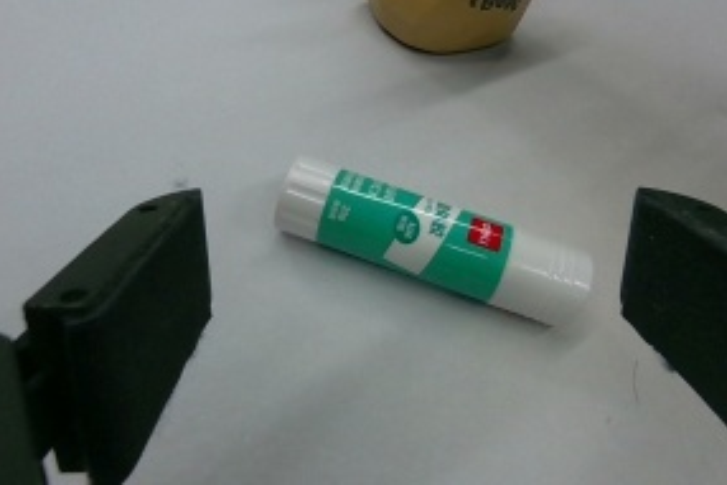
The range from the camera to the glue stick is 166 millimetres.
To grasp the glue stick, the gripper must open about 24 millimetres.
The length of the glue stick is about 94 millimetres.
